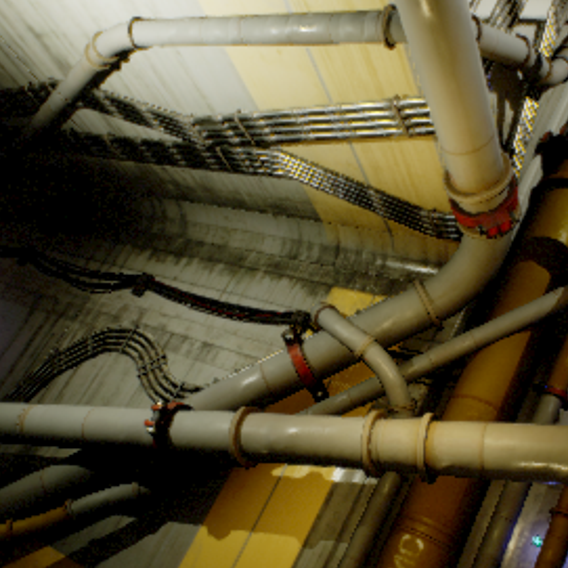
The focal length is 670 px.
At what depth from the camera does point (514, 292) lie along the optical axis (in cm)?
740

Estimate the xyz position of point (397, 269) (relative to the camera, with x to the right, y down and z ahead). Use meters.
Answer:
(1.49, -0.14, 8.64)

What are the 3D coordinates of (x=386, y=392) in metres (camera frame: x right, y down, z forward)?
(1.11, 1.19, 6.97)

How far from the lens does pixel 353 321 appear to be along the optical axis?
296 inches

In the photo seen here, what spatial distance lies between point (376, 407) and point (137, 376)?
11.7 feet

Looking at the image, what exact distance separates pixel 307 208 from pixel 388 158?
1.94 m

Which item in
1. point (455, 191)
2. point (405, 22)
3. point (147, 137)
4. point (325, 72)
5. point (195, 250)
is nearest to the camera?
point (405, 22)

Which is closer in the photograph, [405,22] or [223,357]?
[405,22]

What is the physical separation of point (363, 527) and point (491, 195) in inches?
136

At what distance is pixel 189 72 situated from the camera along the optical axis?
7.99 m

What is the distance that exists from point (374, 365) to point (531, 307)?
71.3 inches

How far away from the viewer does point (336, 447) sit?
612 centimetres

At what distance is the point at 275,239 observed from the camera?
988cm

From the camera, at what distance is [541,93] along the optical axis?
787 centimetres

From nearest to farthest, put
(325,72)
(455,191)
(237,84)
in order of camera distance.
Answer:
(455,191) < (325,72) < (237,84)

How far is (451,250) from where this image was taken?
8.12 meters

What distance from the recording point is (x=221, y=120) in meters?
8.17

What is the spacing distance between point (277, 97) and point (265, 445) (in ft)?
12.1

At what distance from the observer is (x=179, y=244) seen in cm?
1088

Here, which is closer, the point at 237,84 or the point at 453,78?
the point at 453,78

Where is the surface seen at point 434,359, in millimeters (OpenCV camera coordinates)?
(1670, 853, 7168)

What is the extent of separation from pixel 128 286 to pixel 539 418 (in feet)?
21.6
